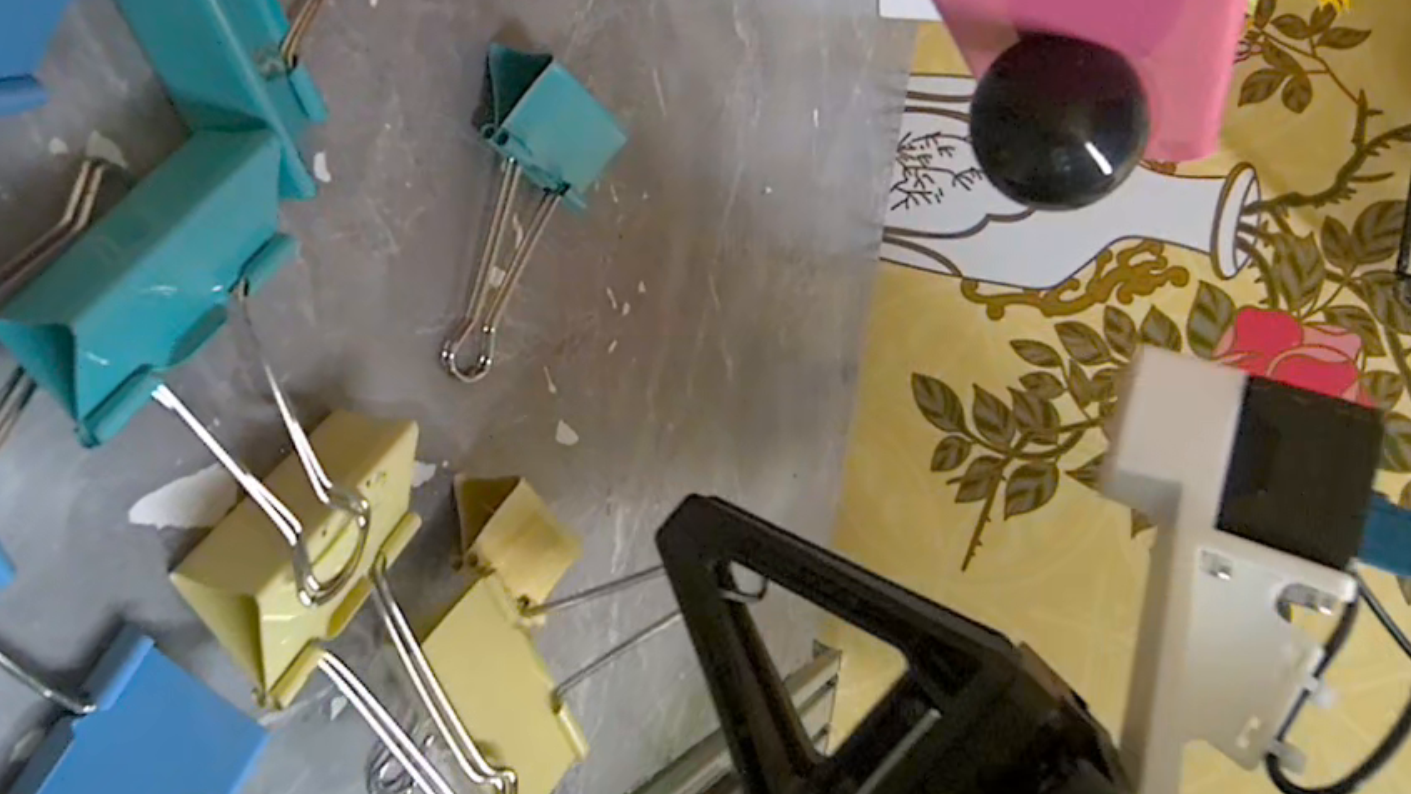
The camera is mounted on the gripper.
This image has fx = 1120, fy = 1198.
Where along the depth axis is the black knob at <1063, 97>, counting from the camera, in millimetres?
~194 millimetres
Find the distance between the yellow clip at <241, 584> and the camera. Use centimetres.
~21.1 centimetres
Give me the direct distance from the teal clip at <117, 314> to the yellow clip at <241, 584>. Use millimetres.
~67 millimetres
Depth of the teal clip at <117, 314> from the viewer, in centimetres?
~16.7 centimetres
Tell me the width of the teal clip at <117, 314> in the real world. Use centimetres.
~2.7 centimetres
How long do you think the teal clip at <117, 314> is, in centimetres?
~5.2 centimetres
